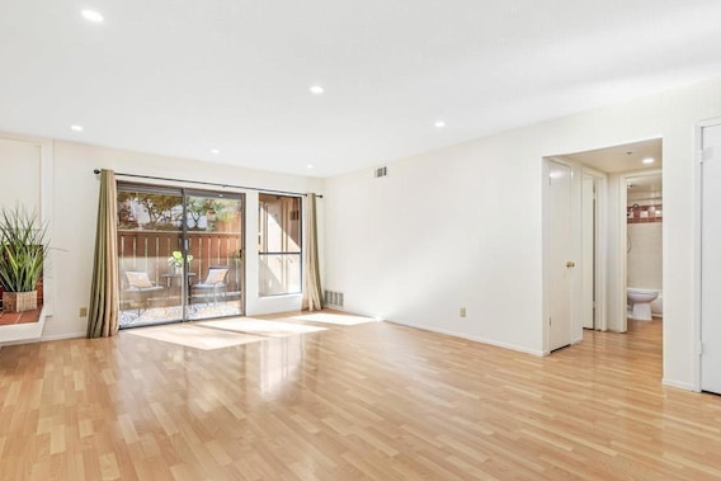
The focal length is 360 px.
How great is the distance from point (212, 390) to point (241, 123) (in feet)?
9.25

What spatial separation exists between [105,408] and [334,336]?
2720mm

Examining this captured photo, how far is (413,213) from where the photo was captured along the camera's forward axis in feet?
18.3

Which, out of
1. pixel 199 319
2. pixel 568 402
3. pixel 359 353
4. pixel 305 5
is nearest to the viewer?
pixel 305 5

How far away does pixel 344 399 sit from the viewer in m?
2.90

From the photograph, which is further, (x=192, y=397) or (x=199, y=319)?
(x=199, y=319)

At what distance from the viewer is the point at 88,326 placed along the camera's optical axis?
489cm

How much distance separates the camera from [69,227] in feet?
16.0

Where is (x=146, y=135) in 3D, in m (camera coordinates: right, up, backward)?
(-2.69, 1.32, -4.56)

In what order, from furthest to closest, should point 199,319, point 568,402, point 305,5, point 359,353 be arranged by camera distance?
point 199,319
point 359,353
point 568,402
point 305,5

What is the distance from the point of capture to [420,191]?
215 inches

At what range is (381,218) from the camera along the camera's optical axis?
6.16 meters

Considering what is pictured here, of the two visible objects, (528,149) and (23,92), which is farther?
(528,149)

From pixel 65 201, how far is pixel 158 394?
137 inches

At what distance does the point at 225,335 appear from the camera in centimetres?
499

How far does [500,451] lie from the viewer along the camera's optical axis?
2.14 meters

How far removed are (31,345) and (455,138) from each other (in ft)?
19.5

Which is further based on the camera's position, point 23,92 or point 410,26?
point 23,92

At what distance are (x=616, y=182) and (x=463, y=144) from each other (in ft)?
7.49

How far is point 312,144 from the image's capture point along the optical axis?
195 inches

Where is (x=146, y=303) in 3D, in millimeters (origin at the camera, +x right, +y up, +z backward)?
(-3596, -1070, -6061)

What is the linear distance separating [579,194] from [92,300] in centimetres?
663

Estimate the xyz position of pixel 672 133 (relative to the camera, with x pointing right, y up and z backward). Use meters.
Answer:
(2.74, 0.93, -3.22)
